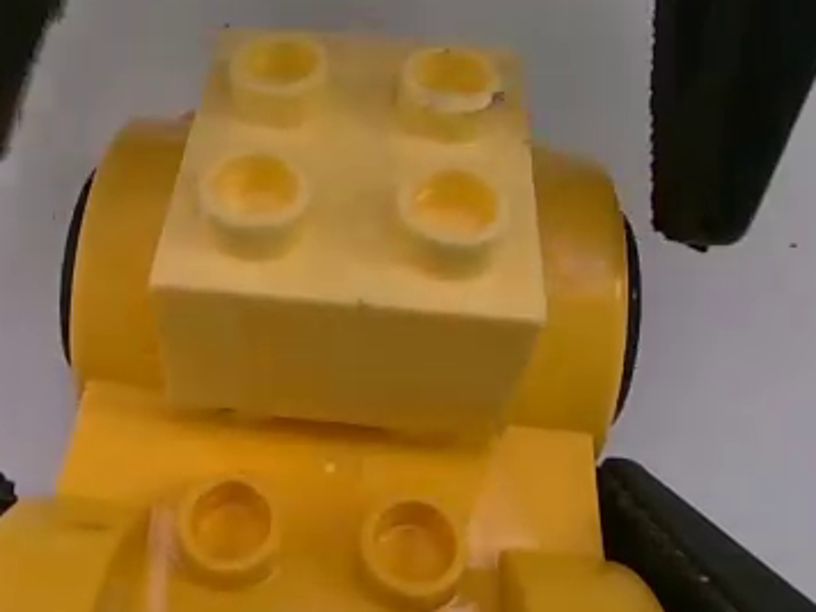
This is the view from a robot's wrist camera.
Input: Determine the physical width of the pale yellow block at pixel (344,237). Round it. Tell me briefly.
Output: About 3 cm across.
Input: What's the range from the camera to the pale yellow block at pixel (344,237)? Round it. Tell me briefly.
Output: About 7 cm from the camera.
